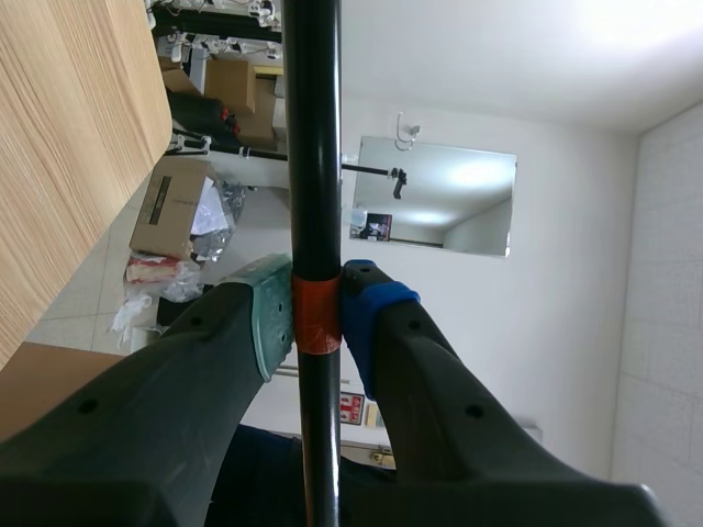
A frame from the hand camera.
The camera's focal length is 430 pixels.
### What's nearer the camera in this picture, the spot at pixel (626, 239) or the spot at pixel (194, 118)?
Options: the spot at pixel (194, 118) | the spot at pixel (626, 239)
the spot at pixel (194, 118)

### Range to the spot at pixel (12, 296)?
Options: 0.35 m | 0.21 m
0.35 m

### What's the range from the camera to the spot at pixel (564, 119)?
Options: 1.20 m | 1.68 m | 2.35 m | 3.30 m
2.35 m

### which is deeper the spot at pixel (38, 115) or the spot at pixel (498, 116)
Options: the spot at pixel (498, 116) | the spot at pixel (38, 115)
the spot at pixel (498, 116)

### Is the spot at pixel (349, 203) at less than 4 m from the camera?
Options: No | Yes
Yes

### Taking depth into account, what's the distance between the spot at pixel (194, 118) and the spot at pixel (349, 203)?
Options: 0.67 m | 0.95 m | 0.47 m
0.95 m

